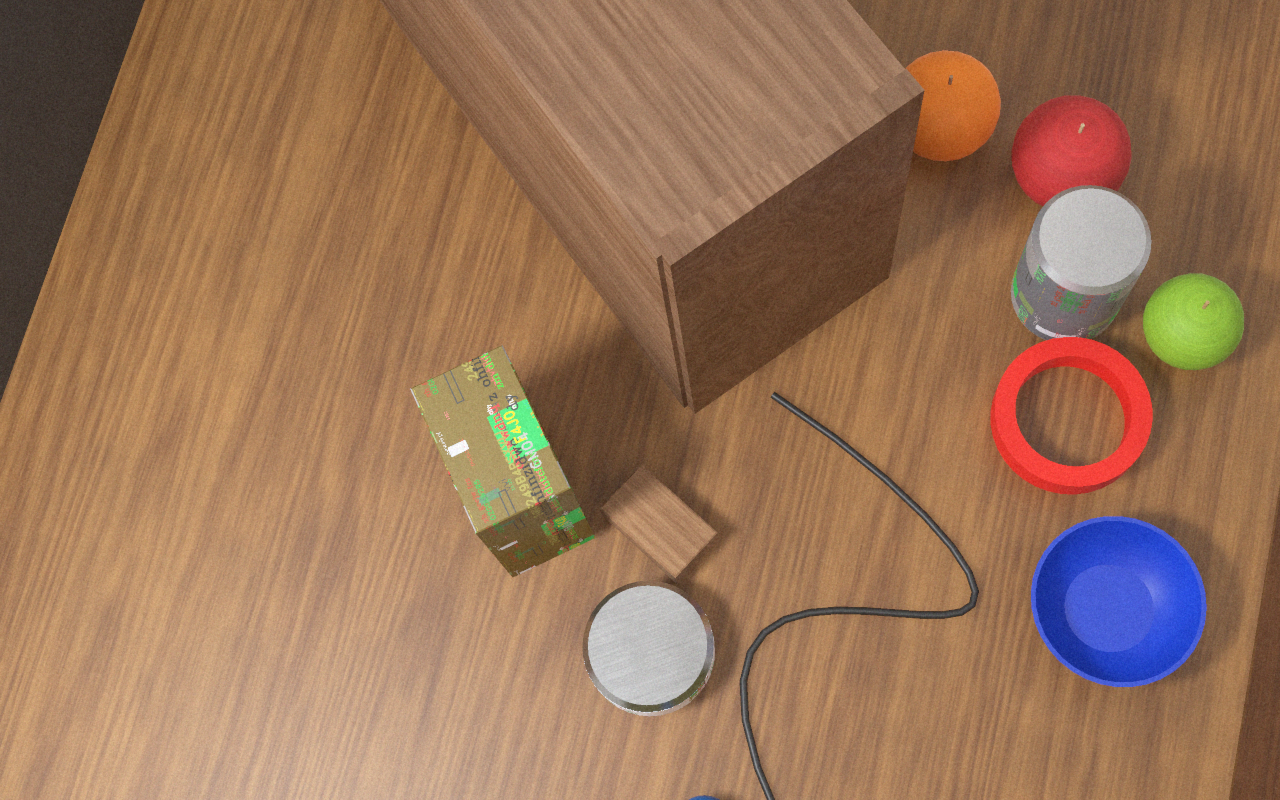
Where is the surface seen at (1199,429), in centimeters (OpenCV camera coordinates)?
(37.5, 2.0, 115.9)

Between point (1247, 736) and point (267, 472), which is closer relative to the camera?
point (267, 472)

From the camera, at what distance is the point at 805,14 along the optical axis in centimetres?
93.9

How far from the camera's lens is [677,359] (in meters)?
1.083

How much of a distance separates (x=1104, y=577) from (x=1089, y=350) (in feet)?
0.496

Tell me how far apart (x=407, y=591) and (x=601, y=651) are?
0.484 feet

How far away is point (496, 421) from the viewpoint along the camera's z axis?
103.8cm

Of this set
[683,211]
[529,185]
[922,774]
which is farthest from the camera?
[529,185]

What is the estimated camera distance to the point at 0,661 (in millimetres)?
1176

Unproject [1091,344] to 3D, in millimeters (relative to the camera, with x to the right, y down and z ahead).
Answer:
(302, -37, 1155)

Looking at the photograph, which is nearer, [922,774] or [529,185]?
[922,774]

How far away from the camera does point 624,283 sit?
3.509 ft

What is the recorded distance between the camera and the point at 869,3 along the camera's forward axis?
1.263 meters

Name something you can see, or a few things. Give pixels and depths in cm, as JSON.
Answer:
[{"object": "bowl", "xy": [1118, 601], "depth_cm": 112.8}]

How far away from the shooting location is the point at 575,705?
3.738 ft

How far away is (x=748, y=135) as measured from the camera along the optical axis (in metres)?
0.923

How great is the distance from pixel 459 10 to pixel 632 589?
385 millimetres

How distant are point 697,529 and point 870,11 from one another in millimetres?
410
